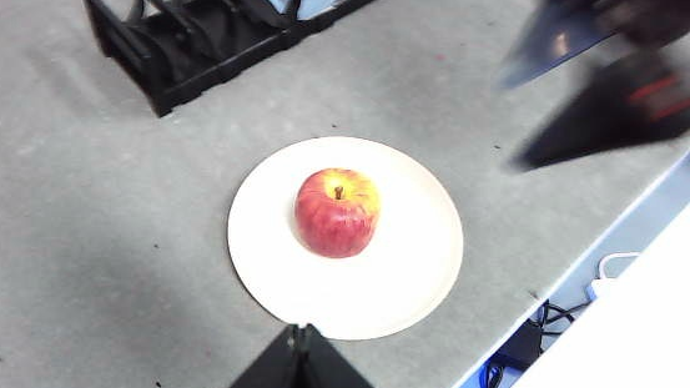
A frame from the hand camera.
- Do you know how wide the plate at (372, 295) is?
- About 0.205 meters.
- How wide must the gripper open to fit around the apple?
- About 0.070 meters.
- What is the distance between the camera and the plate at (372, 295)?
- About 0.475 meters.
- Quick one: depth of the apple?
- About 0.457 meters.
